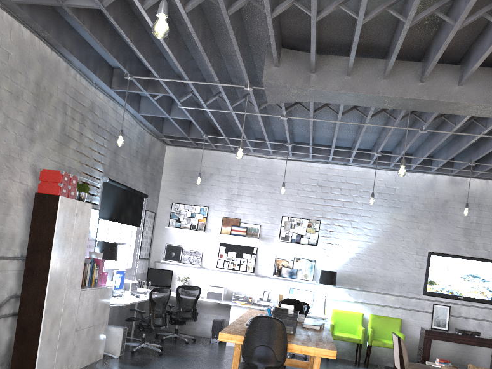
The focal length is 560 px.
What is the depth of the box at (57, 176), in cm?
601.4
